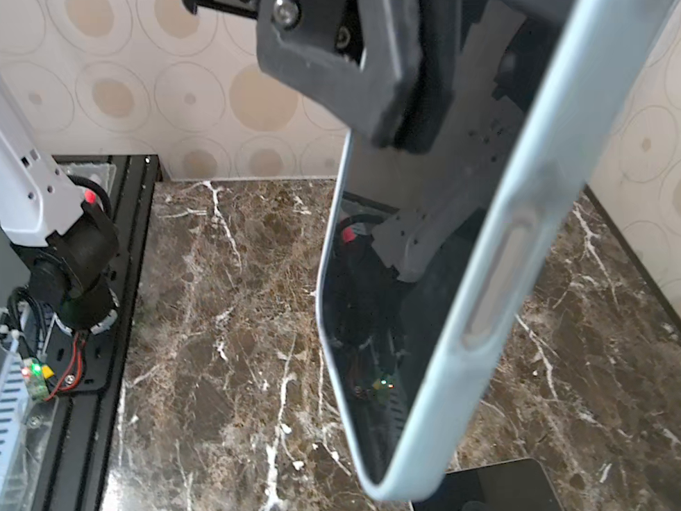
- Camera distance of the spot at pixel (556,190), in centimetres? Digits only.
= 6
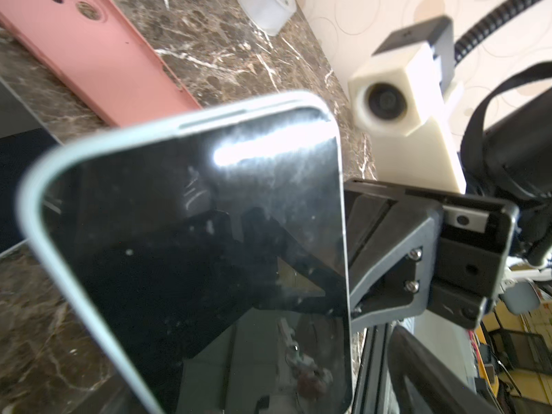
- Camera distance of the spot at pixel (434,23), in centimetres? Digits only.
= 10
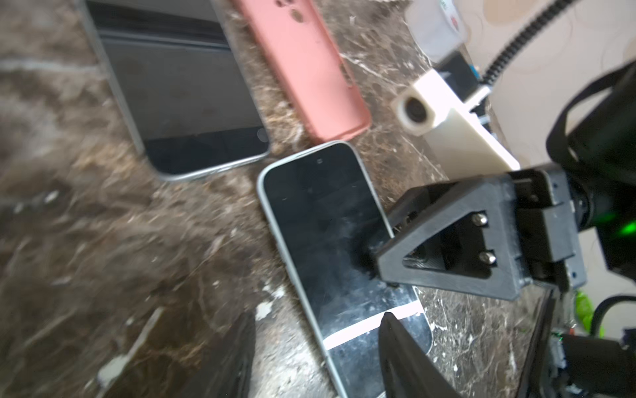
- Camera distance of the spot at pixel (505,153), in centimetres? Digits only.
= 14
